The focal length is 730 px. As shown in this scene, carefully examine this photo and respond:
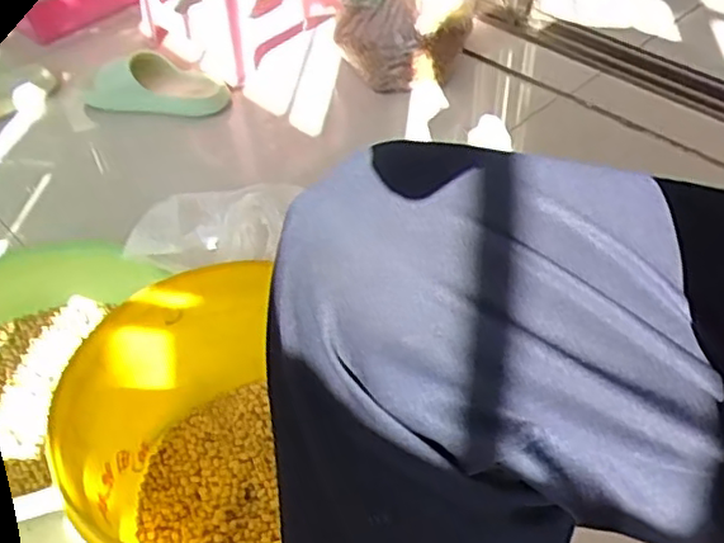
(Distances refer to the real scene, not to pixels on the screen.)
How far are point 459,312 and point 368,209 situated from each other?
0.167 ft

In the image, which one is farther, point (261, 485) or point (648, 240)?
point (261, 485)

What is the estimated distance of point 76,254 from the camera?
838 mm

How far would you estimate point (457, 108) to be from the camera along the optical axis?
4.011 ft

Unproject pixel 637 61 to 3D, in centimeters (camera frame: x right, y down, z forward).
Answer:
(45.7, -34.9, 122.2)

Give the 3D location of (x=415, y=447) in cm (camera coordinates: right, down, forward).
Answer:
(2.1, 7.1, 29.6)

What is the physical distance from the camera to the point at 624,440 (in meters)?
0.284

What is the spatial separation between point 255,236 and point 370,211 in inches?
21.00

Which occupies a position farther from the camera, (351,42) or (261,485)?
(351,42)

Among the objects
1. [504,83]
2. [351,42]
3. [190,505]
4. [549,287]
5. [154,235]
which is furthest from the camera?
[504,83]

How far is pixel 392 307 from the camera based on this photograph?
0.269 metres

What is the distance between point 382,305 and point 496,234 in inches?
1.92

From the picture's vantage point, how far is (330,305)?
274 millimetres

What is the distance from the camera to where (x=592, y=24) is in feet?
4.297

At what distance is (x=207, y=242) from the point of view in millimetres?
810

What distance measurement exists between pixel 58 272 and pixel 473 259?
2.280 ft

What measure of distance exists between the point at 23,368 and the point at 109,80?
568 mm

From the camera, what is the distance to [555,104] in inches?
45.74

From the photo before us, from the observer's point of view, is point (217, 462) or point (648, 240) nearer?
point (648, 240)

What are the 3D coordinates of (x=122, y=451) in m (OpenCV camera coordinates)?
(-0.206, 0.154, 0.631)

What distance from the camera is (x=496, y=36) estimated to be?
1.295 meters

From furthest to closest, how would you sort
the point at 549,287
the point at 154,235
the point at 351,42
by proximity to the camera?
1. the point at 351,42
2. the point at 154,235
3. the point at 549,287

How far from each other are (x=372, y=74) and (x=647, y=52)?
0.486 metres
